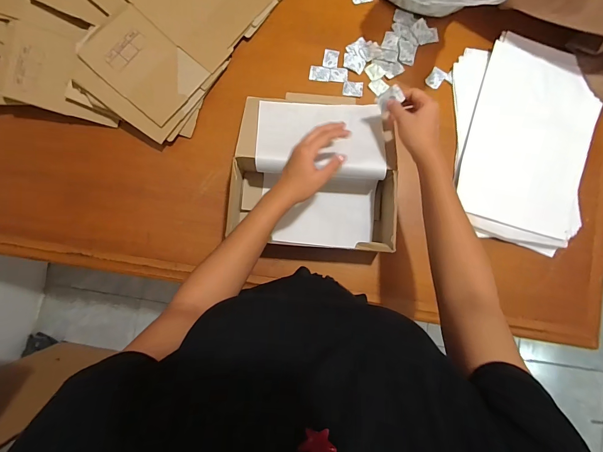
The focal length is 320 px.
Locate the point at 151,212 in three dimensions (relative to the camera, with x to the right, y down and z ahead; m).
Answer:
(-0.284, -0.025, 0.605)

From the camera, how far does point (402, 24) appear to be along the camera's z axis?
64.5cm

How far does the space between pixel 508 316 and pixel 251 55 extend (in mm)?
727

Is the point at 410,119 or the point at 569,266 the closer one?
the point at 410,119

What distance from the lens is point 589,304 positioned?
2.042 ft

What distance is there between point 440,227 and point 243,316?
0.326m

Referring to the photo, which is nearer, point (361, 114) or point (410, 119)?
point (410, 119)

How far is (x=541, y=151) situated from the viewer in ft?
2.023

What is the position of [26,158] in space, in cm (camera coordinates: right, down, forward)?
(-53.6, -13.1, 62.2)

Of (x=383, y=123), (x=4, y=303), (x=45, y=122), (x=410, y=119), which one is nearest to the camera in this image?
(x=410, y=119)

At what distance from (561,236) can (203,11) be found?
801 millimetres

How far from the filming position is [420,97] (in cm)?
47.4

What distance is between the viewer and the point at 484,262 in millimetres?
397

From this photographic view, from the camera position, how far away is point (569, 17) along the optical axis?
53.0 centimetres

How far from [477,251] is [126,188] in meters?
0.603

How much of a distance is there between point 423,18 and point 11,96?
0.786 metres

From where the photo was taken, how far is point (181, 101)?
0.597 m

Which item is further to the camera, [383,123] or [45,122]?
[45,122]

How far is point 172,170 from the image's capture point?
0.612m

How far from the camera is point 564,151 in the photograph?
61.7cm

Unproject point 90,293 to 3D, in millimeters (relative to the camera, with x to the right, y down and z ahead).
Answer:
(-962, 310, 1458)

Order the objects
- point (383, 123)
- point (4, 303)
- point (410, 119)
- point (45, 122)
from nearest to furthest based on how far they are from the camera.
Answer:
point (410, 119)
point (383, 123)
point (45, 122)
point (4, 303)

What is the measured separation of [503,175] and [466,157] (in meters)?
0.079
